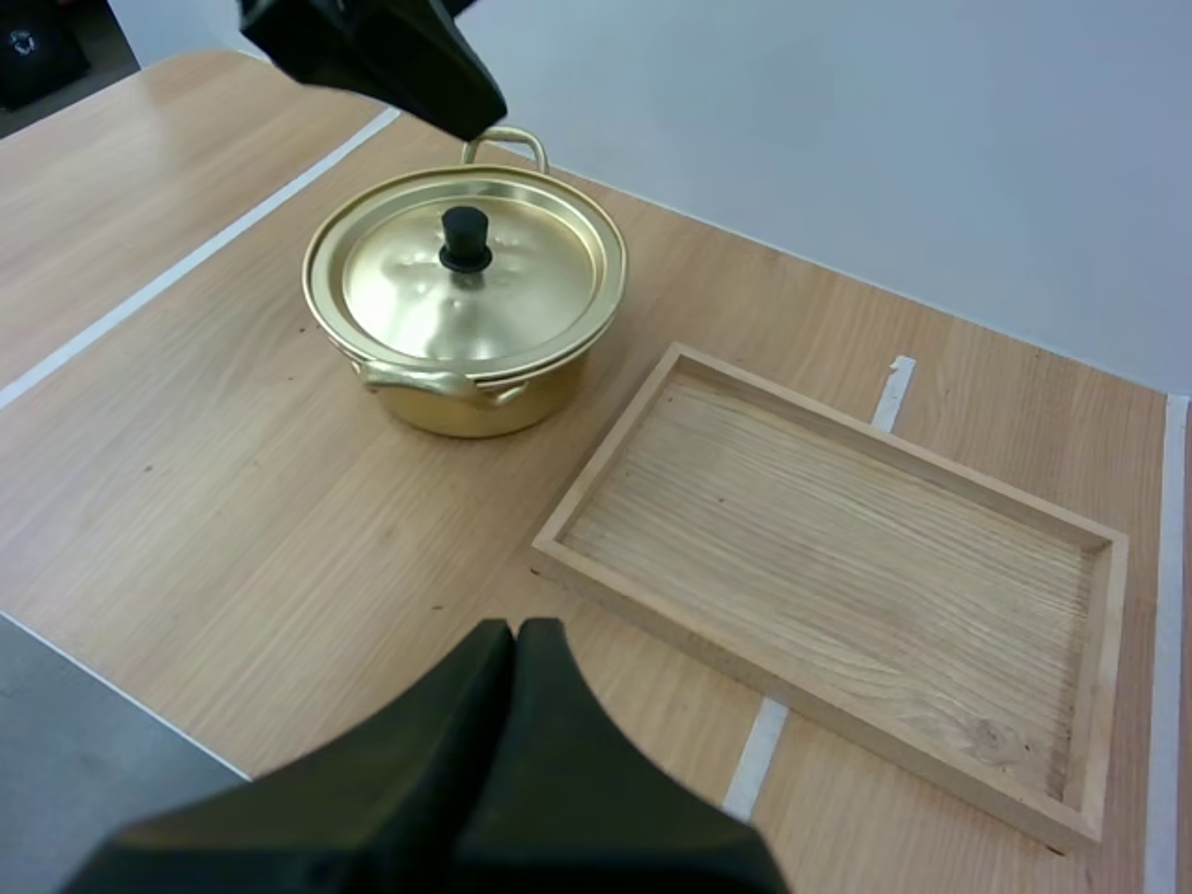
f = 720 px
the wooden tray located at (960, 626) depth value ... 346 millimeters
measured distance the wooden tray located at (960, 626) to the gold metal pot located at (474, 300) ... 287 millimeters
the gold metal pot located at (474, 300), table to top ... 99 millimeters
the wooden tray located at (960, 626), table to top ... 25 millimeters
